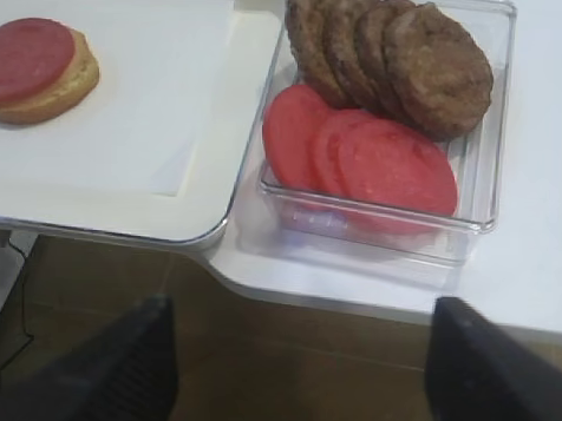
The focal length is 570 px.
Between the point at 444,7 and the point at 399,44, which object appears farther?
the point at 444,7

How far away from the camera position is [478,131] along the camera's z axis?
0.391 meters

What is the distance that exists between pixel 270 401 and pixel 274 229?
914mm

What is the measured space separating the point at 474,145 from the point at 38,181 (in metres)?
0.295

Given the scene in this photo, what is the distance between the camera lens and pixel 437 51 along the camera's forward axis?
1.243ft

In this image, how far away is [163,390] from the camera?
11.2 centimetres

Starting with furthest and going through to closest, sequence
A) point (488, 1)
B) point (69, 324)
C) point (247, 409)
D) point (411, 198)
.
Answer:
point (69, 324), point (247, 409), point (488, 1), point (411, 198)

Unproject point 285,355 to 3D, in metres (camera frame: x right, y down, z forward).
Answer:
(0.009, 0.315, 1.245)

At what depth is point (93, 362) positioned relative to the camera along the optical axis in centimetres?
8.8

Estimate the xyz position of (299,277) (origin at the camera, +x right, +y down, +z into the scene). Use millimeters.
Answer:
(11, 41, 346)

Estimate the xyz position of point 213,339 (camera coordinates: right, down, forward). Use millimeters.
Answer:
(-150, 285, 1280)

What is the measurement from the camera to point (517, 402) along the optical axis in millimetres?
75

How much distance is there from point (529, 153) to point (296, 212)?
0.169 metres

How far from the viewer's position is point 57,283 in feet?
4.532

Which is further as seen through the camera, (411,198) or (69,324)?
(69,324)

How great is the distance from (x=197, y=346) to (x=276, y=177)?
1020 mm

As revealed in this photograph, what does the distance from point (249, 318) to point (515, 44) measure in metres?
0.965

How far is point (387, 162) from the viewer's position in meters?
0.348

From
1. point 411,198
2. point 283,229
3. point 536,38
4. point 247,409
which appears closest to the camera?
point 411,198

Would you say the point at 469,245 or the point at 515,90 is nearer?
the point at 469,245

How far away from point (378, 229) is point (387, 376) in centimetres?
94.8

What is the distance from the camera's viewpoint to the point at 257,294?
34.8 centimetres

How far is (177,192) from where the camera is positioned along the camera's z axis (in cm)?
38.4
